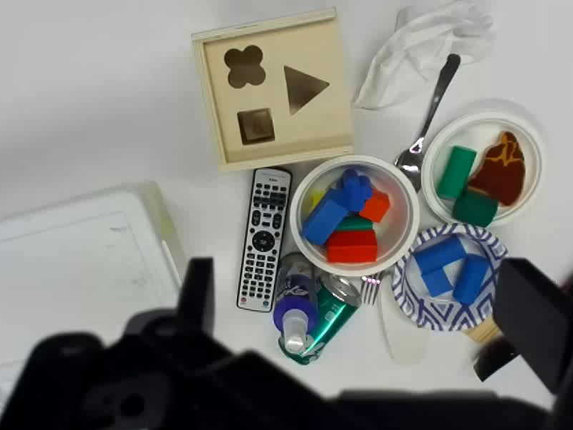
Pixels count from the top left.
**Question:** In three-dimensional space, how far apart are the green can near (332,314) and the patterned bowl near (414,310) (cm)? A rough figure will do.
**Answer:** 11 cm.

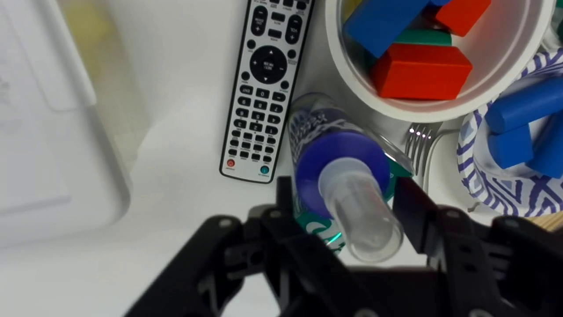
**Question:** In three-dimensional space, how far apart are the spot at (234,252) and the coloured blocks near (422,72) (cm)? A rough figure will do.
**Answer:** 19 cm.

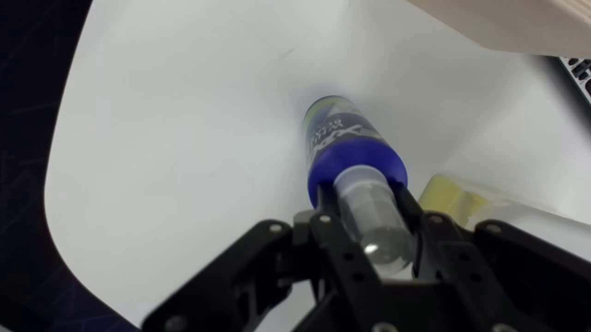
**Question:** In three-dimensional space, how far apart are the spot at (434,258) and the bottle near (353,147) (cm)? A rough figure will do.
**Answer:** 8 cm.

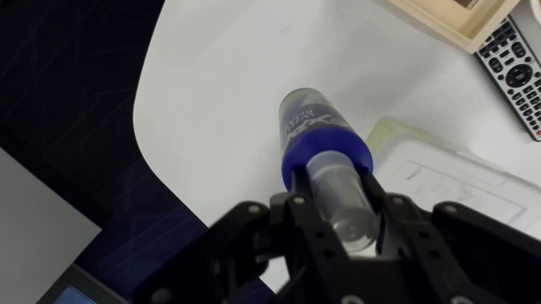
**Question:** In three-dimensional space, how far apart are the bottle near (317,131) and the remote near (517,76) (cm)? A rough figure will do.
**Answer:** 37 cm.

